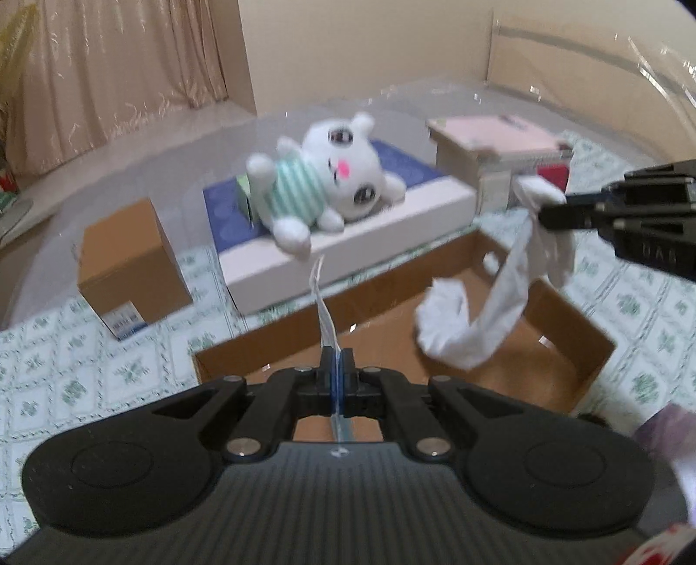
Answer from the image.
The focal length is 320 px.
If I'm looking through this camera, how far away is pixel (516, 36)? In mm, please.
about 1076 millimetres
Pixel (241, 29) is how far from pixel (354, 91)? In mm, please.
about 514 millimetres
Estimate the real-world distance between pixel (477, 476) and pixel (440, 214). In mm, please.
about 396 millimetres
